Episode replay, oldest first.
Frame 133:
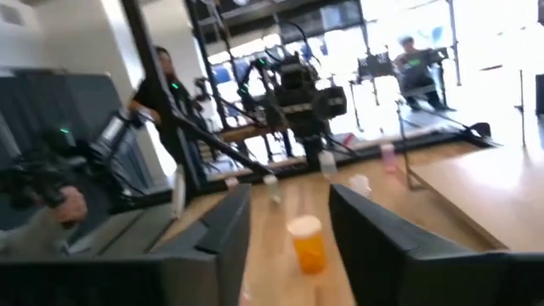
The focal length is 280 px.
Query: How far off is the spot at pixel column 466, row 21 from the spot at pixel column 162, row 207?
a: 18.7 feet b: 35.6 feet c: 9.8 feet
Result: c
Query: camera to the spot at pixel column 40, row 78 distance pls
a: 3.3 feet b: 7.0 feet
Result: b
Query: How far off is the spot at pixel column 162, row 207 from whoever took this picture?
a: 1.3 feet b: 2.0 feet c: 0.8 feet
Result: b
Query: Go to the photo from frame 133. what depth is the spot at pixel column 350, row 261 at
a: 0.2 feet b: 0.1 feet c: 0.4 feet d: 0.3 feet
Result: d
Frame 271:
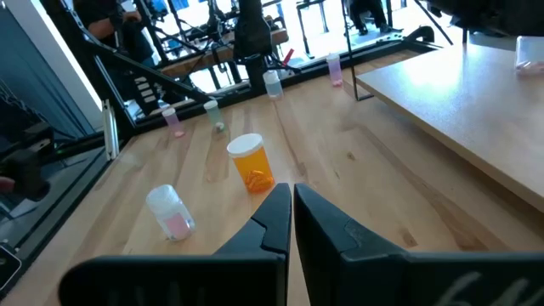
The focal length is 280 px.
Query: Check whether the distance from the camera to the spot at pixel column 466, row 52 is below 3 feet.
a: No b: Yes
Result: b
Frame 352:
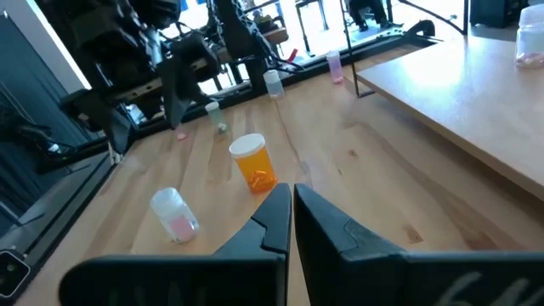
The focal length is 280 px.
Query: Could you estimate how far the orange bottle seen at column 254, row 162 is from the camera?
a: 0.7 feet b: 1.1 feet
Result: b
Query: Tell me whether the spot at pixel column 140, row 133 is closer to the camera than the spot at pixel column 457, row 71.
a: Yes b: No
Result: b
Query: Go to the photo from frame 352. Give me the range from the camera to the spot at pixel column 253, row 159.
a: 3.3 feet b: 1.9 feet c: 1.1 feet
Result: c
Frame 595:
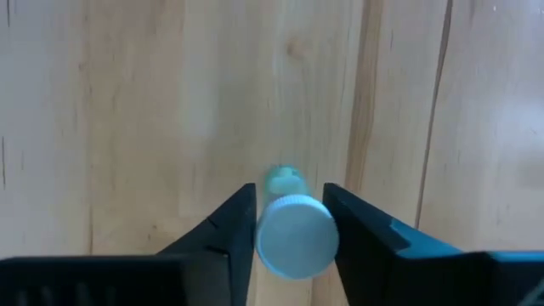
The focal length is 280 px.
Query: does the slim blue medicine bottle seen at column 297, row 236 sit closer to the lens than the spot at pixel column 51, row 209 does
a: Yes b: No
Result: a
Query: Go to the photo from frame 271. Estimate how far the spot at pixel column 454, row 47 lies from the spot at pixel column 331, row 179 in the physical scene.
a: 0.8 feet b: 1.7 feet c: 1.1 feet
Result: c
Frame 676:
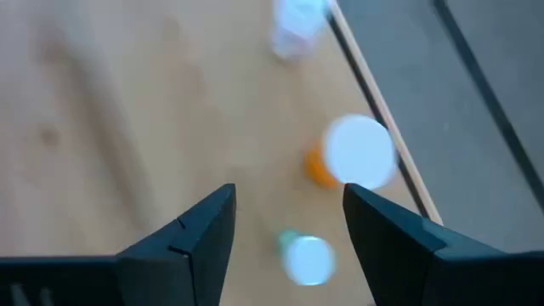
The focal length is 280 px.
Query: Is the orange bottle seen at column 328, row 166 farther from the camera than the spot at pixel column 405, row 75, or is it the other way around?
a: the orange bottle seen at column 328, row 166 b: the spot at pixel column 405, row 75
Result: b
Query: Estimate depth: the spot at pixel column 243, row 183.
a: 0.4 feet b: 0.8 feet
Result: b
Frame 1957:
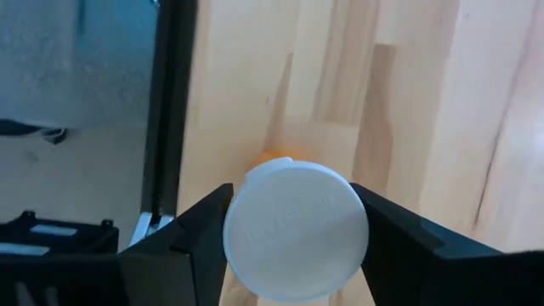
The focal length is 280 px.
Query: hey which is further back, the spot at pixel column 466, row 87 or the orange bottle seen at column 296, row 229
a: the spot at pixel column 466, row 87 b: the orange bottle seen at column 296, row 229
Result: a
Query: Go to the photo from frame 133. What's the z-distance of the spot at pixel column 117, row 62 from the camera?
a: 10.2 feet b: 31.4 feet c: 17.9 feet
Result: a
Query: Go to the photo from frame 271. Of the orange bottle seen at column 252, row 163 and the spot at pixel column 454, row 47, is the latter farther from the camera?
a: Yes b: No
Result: a
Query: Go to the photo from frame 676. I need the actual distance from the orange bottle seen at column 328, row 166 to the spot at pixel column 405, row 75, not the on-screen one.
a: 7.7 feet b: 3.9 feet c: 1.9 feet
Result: b
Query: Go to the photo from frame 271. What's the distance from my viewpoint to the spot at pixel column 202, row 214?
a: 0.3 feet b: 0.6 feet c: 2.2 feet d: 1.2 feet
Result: d
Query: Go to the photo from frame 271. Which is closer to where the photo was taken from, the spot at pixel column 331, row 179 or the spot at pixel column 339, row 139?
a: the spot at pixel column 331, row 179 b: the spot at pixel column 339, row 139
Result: a
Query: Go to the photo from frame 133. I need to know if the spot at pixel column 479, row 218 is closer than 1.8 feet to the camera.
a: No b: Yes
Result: b
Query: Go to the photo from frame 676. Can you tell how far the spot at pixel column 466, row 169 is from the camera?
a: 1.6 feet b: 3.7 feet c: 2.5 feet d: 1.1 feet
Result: b
